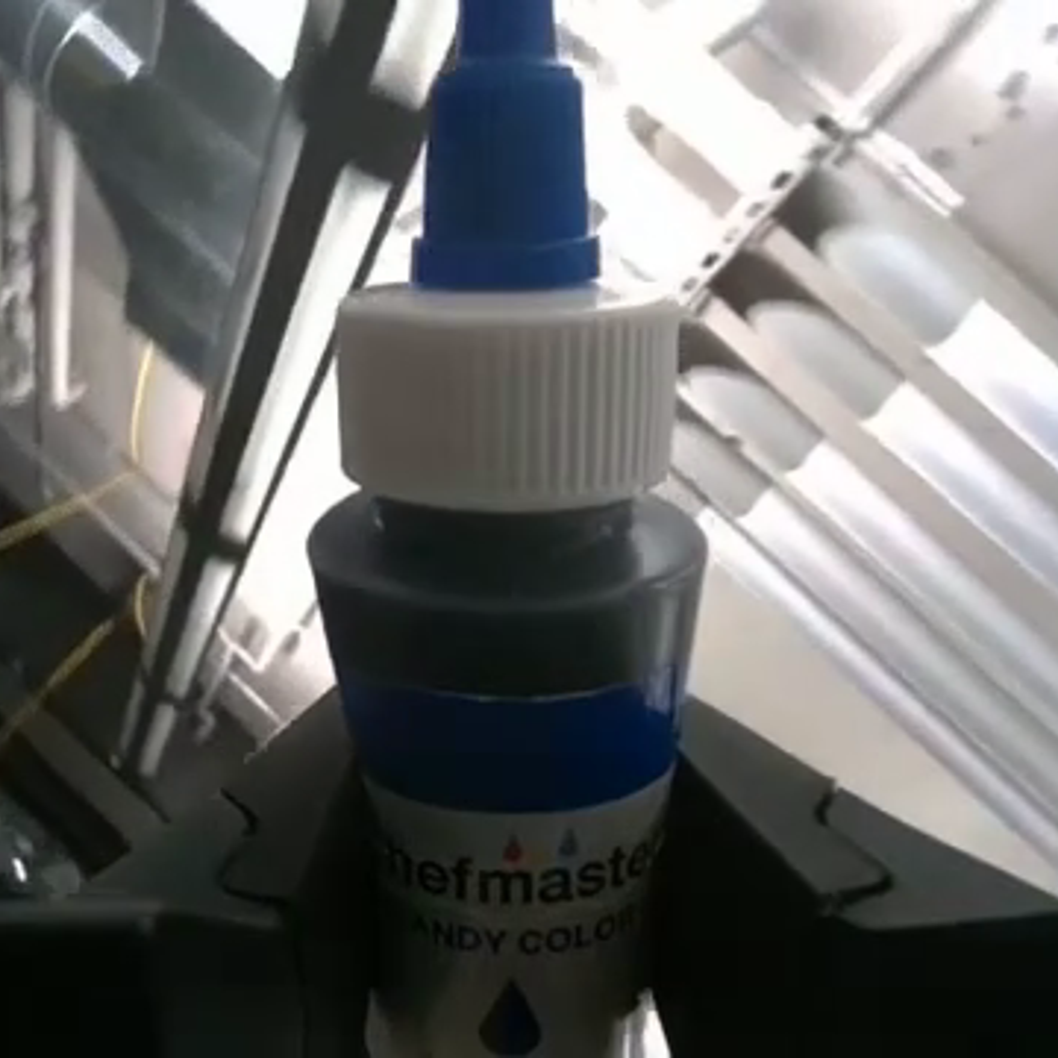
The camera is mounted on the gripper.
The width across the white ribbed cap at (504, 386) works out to 1.6 cm.
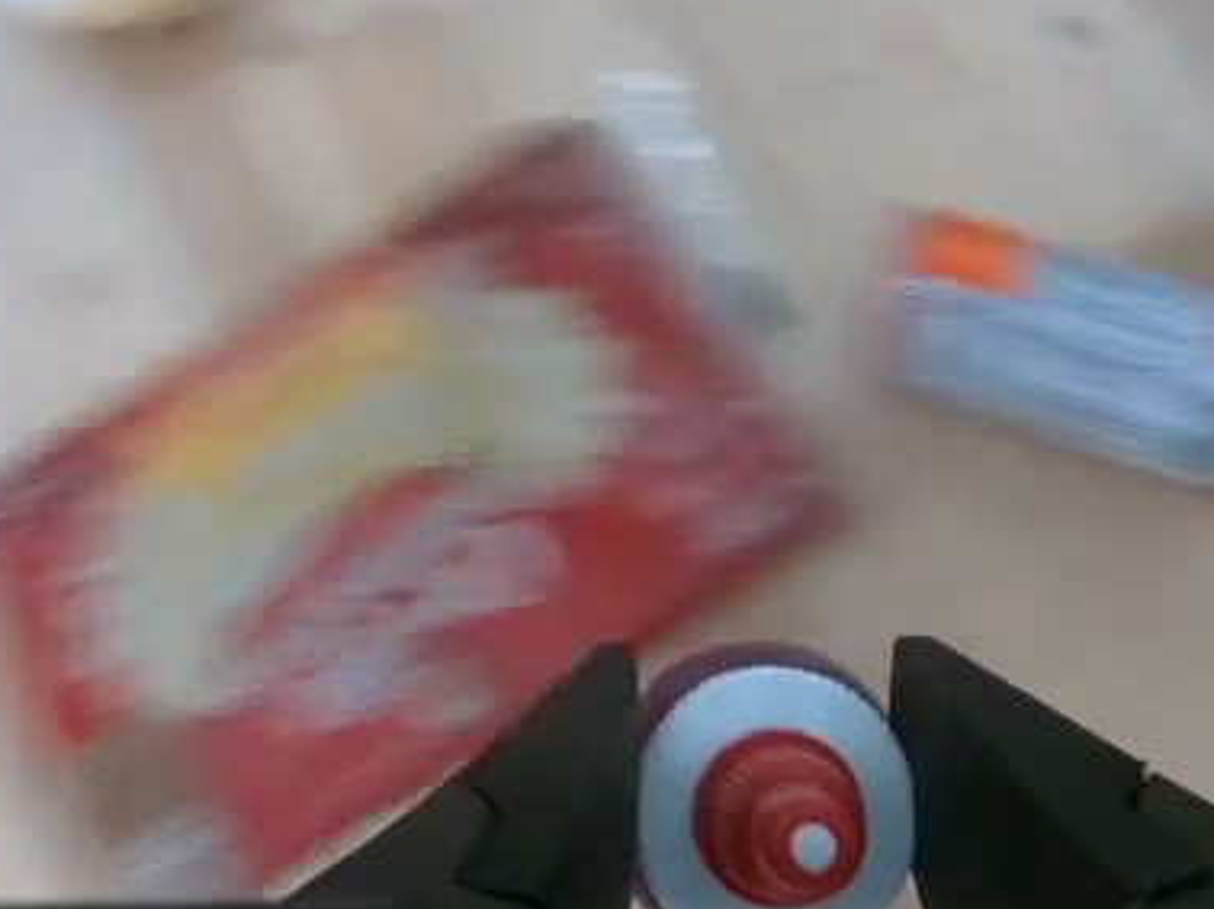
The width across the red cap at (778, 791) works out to 1.5 cm.
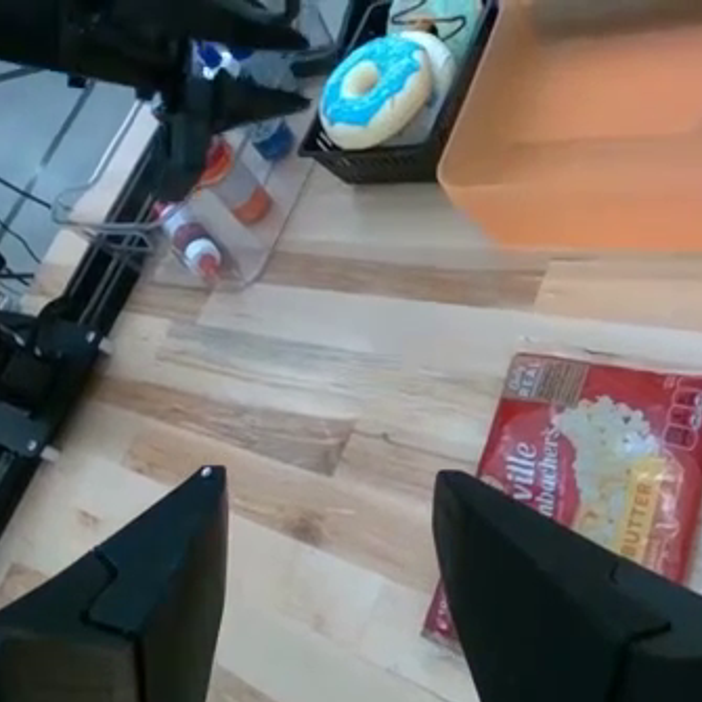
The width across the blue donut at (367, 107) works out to 8.2 cm.
